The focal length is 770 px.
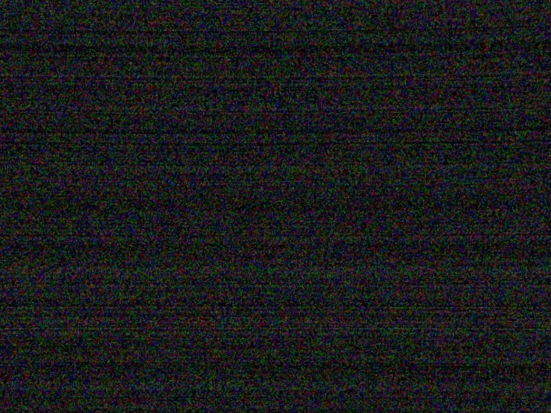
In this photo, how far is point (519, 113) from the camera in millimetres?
18036

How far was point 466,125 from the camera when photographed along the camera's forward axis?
17.9 meters

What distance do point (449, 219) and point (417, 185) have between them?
5.12 feet

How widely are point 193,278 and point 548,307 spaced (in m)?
8.28

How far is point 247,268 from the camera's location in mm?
17798

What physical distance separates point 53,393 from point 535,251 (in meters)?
9.22

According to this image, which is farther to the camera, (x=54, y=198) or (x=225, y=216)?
(x=54, y=198)

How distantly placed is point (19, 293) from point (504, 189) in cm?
1287

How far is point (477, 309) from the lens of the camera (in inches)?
588

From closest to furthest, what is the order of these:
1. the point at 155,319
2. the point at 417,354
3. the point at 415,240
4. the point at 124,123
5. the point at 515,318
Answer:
the point at 417,354 < the point at 515,318 < the point at 415,240 < the point at 155,319 < the point at 124,123

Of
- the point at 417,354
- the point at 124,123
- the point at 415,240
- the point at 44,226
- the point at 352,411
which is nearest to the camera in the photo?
the point at 352,411

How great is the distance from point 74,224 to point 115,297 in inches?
109

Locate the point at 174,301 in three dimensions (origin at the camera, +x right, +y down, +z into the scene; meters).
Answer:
(-2.51, 2.26, 18.70)

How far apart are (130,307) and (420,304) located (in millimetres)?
7686

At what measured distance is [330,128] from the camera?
2009cm

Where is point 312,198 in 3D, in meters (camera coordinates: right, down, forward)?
(0.86, -0.18, 18.66)

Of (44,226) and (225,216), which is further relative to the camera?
(44,226)

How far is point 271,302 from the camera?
17.1 m

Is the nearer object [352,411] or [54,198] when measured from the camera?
[352,411]

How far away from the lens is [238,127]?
20590 millimetres

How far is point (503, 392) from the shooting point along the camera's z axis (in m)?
11.5

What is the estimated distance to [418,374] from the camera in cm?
1244

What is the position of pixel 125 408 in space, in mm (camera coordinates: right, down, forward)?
(-1926, 2477, 9476)
